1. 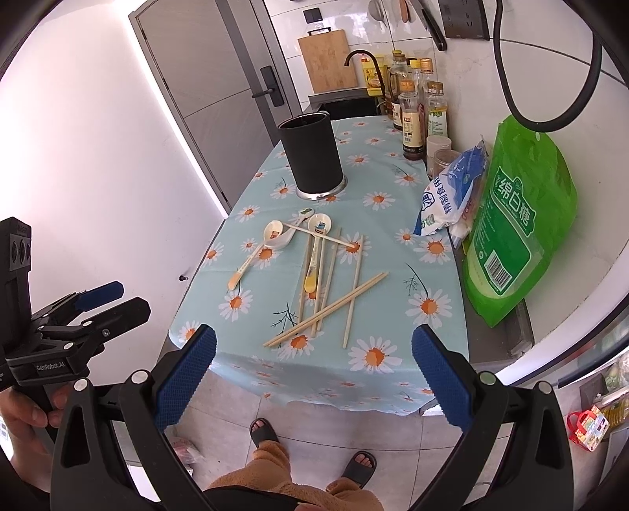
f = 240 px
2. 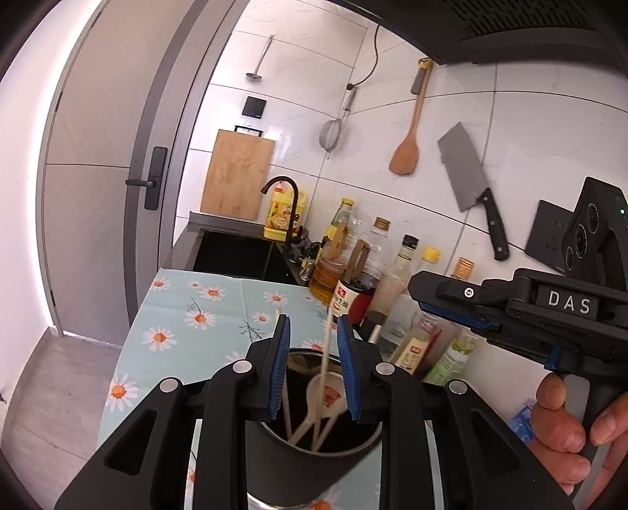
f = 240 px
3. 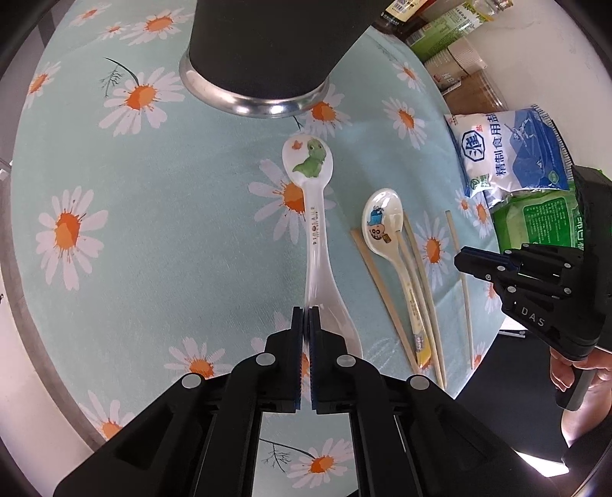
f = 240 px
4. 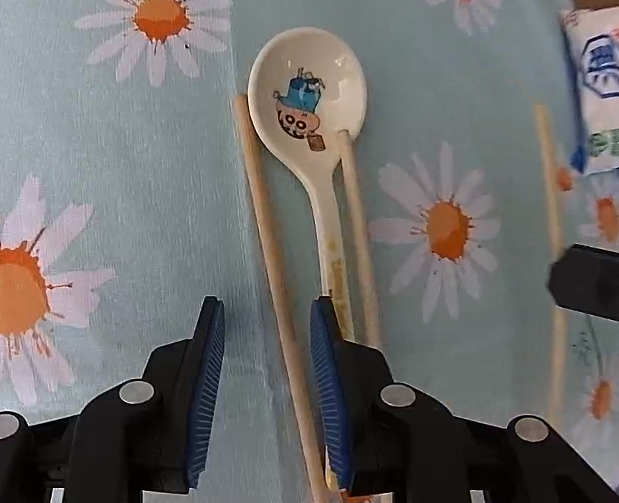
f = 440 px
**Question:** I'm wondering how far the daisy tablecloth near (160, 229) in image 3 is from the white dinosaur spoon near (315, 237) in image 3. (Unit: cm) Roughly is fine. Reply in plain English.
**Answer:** My estimate is 9 cm.

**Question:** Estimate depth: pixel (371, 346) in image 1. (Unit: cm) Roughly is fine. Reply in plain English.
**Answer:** About 28 cm.

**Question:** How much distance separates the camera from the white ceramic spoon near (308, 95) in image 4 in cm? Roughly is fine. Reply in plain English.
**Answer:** Approximately 15 cm.

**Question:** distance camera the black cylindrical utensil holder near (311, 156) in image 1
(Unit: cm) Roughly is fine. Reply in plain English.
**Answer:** About 44 cm.

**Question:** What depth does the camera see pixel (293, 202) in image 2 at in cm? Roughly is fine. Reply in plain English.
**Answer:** Around 93 cm.

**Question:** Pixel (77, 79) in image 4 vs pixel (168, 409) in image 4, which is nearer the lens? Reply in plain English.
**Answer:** Pixel (168, 409) in image 4 is closer.

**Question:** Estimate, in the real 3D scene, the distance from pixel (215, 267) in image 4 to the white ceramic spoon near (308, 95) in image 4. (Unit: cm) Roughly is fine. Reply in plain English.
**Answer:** Looks like 7 cm.

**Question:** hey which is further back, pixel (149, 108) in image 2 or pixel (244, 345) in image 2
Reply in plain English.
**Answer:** Pixel (149, 108) in image 2 is deeper.

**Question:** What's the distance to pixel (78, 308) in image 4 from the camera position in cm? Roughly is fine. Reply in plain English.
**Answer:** It's about 12 cm away.

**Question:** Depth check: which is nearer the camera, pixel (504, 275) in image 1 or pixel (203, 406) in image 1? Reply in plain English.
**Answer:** Should be pixel (504, 275) in image 1.

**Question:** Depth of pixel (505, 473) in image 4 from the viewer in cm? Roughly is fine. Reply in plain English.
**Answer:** About 7 cm from the camera.

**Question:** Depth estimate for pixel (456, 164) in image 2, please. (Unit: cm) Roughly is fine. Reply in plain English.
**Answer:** That's 40 cm.

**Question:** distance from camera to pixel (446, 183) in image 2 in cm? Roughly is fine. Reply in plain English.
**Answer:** Approximately 43 cm.

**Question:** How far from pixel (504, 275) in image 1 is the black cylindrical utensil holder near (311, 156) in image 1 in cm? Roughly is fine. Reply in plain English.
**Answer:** ~38 cm

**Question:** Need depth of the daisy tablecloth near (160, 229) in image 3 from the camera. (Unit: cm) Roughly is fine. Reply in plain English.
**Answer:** 11 cm, roughly.

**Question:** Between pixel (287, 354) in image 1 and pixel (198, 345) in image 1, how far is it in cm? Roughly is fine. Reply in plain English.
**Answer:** Somewhere around 23 cm.

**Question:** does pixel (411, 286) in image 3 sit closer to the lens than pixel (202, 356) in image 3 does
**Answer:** no

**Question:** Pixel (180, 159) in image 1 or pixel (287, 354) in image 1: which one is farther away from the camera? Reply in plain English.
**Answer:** That's pixel (180, 159) in image 1.

